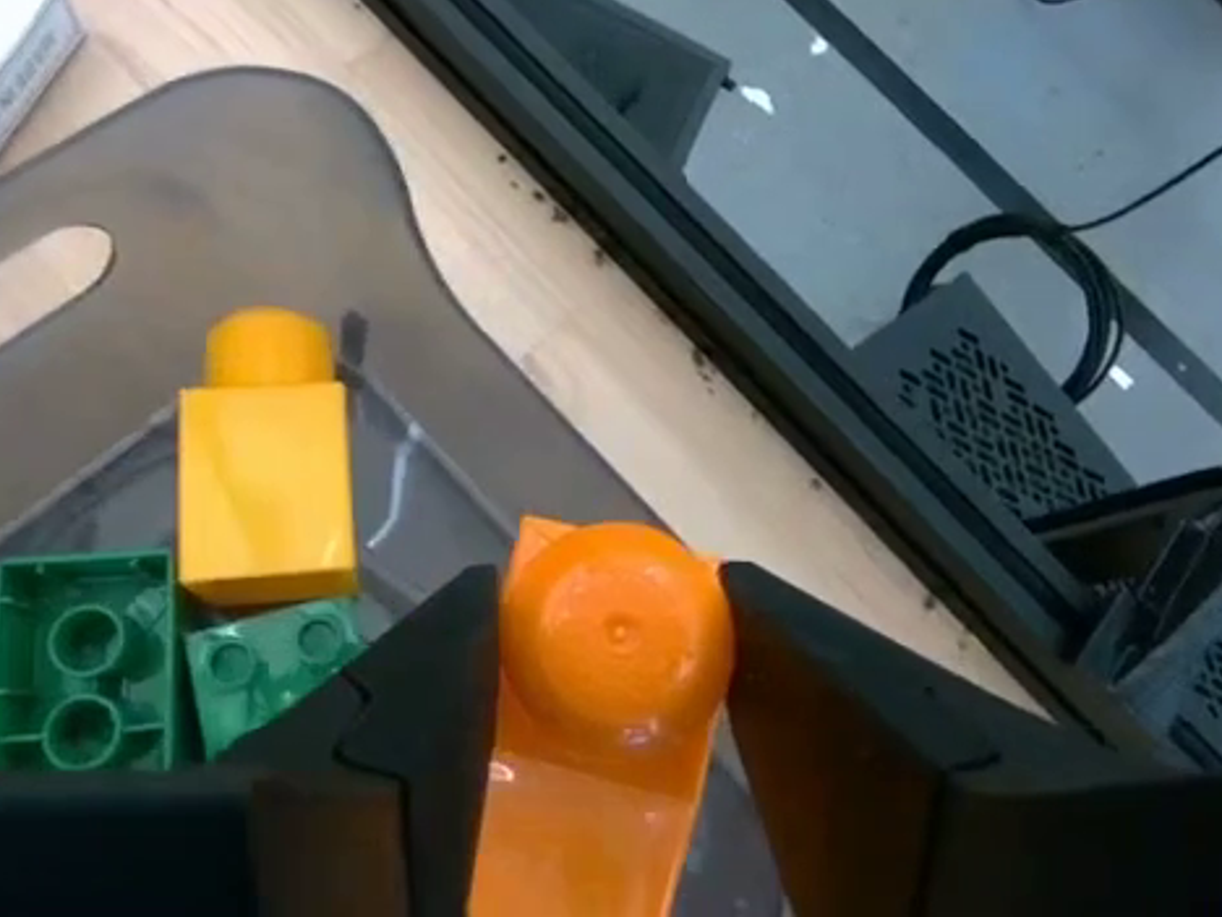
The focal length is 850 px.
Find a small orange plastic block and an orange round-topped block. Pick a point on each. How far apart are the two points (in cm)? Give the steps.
Small orange plastic block: at (267, 534), depth: about 15.5 cm
Orange round-topped block: at (614, 607), depth: about 9.1 cm
Gap in the image plane: about 5.7 cm
Depth gap = 15.5 - 9.1 = 6.4 cm
Distance = sqrt(gap in the image plane^2 + depth gap^2) = sqrt(5.7^2 + 6.4^2) = 8.6 cm
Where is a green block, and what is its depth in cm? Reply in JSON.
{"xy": [87, 654], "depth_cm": 15.7}
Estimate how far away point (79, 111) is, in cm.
20.9
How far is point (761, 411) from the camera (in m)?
0.216
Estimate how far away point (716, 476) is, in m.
0.211
